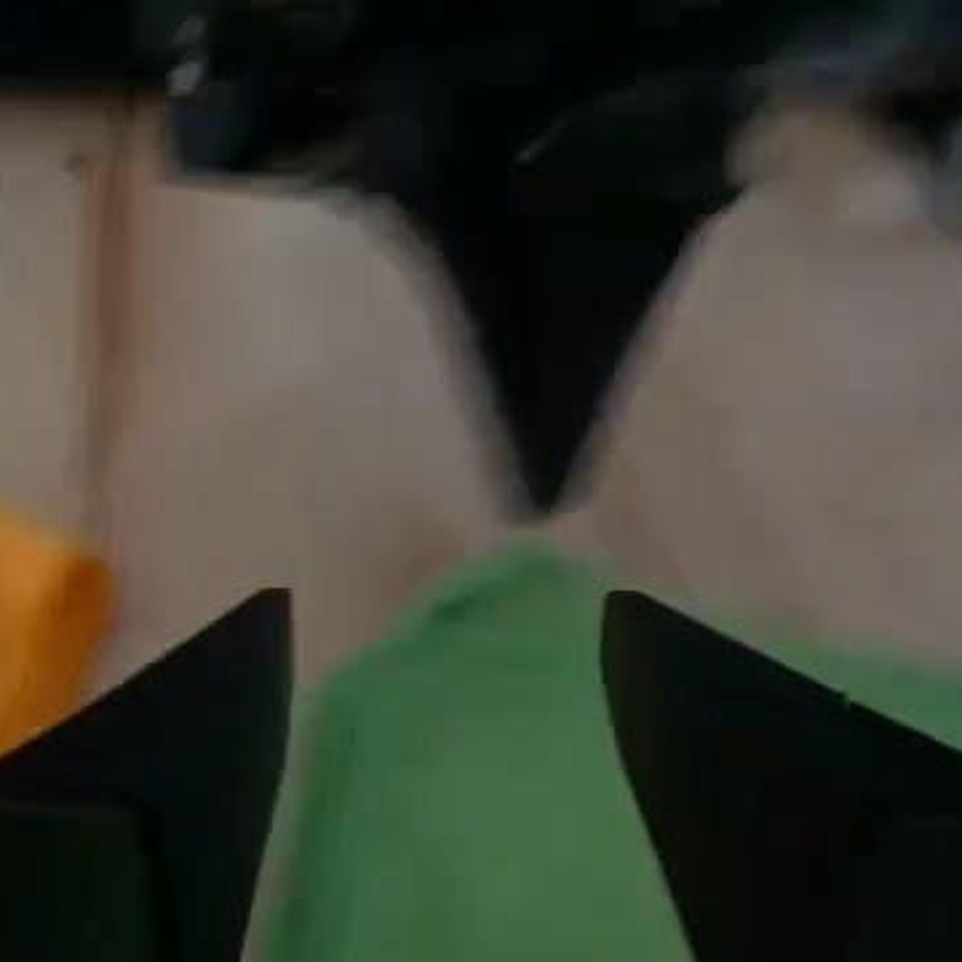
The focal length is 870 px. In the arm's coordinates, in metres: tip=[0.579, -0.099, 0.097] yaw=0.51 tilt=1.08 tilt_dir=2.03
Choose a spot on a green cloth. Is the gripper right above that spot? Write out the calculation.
Green cloth: pixel (471, 853)
Going straight down, the gripper lands at: (398, 865)
Gap right in the picture: about 0.014 m
Gap up in the picture: about 0.003 m
Picture right, in the arm's axes = (cos(yaw), sin(yaw)) = (cos(0.51), sin(0.51)) = (0.873, 0.488)
Picture up, in the arm's axes = (-sin(yaw), cos(yaw)) = (-0.488, 0.873)
Move = gap right * picture right + gap up * picture up = 0.014 * (0.873, 0.488) + 0.003 * (-0.488, 0.873) = (0.011, 0.009) m
New position = tip + move = (0.579, -0.099) + (0.011, 0.009) = (0.590, -0.090) m
Length of the move = sqrt(0.011^2 + 0.009^2) = 0.014 m
Lined up (within 0.02 m)? 0.014 < 0.02, so yes
